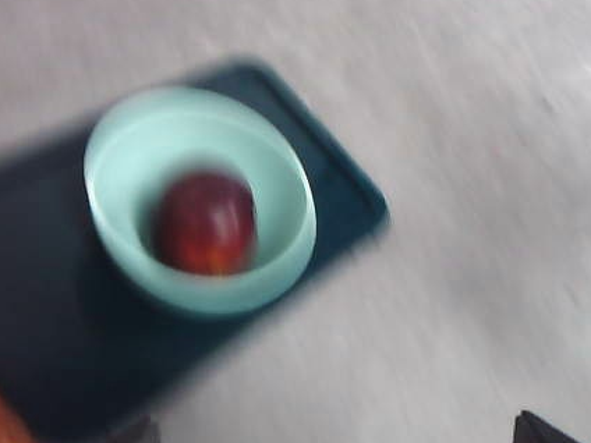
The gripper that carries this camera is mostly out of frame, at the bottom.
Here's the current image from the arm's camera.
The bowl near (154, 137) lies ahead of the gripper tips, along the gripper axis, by 274 mm.
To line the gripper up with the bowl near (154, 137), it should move 110 mm left and 20 mm up.
